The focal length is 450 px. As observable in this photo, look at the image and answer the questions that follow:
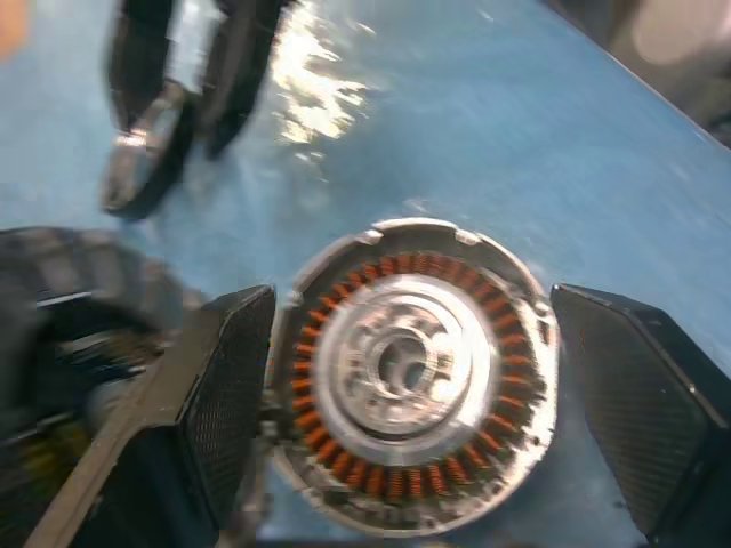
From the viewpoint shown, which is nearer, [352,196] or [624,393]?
[624,393]

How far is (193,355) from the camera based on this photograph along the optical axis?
0.226ft

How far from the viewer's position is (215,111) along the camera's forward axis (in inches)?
6.62

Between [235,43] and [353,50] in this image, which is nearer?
[235,43]

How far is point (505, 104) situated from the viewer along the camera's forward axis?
0.653ft

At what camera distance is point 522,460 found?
112 millimetres

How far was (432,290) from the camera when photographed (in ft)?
0.467

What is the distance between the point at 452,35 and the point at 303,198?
0.373ft

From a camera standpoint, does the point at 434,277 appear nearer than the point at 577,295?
No

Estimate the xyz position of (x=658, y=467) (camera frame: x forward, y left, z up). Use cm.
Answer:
(6.8, -4.4, -2.9)

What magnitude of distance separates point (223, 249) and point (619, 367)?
0.190 metres

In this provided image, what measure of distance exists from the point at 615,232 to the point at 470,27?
0.443ft

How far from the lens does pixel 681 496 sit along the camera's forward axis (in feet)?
0.209

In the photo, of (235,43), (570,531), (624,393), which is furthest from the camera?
(235,43)

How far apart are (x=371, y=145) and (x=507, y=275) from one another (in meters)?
0.112

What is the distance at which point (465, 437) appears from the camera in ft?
0.402

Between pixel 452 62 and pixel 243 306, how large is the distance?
7.38 inches

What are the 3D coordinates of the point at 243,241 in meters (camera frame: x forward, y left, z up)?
(0.222, 0.061, 0.016)

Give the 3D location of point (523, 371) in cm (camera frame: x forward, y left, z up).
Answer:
(12.3, -4.2, -2.6)

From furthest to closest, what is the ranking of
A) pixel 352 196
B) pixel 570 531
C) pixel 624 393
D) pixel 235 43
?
pixel 352 196, pixel 235 43, pixel 570 531, pixel 624 393

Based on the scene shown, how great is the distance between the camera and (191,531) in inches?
2.55

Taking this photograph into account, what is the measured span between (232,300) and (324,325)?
0.068 m

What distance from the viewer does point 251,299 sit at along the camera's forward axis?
91mm
